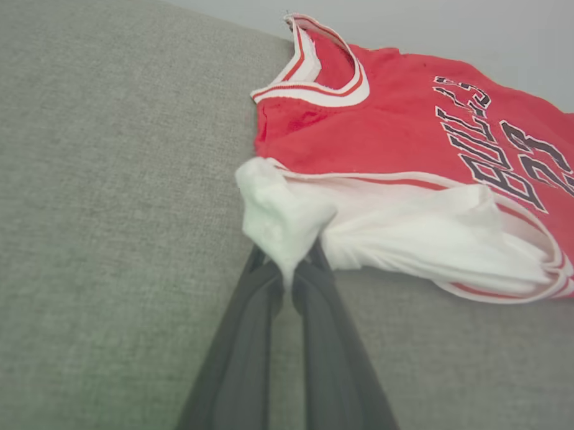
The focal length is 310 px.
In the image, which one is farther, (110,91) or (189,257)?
(110,91)

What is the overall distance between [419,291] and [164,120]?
161 millimetres

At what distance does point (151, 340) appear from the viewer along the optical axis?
4.26 inches

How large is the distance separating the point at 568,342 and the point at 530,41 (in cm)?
45.9

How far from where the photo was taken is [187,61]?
0.681 feet

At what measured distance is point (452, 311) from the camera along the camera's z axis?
14.6cm

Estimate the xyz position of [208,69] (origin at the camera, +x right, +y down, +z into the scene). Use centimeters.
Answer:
(-5.5, -10.1, 20.7)

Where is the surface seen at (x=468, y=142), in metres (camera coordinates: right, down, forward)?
(0.144, -0.058, 0.234)

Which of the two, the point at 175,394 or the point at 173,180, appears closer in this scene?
the point at 175,394

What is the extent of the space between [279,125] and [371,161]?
0.197 ft

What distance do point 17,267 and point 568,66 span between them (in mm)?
675

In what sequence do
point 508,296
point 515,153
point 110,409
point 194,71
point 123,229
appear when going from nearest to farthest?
point 110,409 < point 123,229 < point 508,296 < point 194,71 < point 515,153

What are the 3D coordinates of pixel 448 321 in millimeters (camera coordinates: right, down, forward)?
(76, 51, 142)

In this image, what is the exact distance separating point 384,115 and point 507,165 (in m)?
0.110

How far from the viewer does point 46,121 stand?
0.147 m

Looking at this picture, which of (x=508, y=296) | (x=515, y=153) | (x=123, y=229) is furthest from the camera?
(x=515, y=153)

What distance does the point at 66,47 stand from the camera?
184 mm

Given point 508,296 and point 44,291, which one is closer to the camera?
point 44,291

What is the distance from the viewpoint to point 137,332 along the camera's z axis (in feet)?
0.355

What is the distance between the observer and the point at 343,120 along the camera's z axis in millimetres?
195

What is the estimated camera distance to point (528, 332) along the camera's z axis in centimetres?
15.2

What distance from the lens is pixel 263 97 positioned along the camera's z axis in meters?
0.197

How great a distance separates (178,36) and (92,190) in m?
0.155
